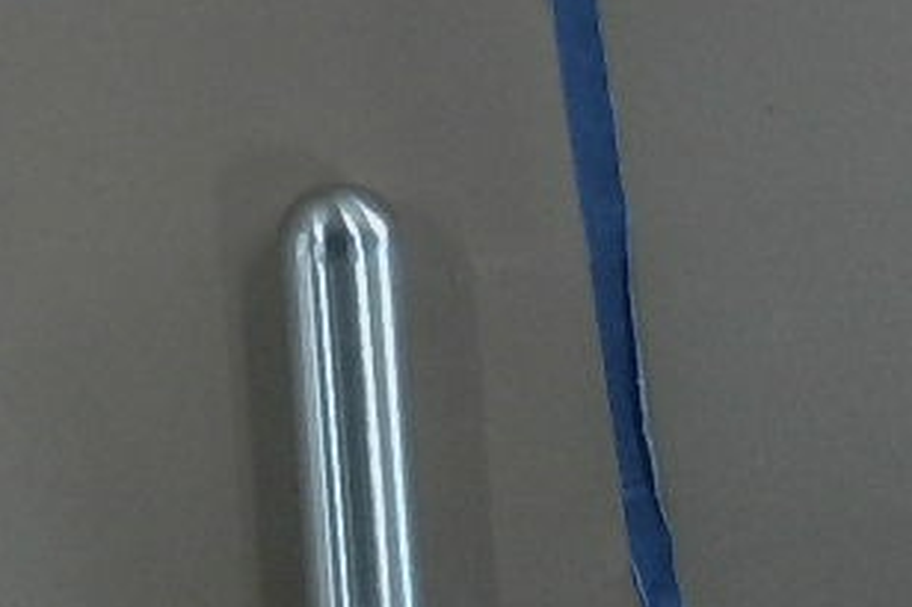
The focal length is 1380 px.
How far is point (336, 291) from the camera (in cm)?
27.9
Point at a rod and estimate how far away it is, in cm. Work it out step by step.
Pixel: (342, 259)
Edges: (309, 534), (412, 526)
Span in the image = √((412 − 309)² + (534 − 526)²) = 103 px
Real span ≈ 2.1 cm
Distance = focal length × real span / span in the image = 1380 × 2.1 / 103 = 28.1 cm
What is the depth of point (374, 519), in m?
0.284
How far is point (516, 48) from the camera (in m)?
0.279
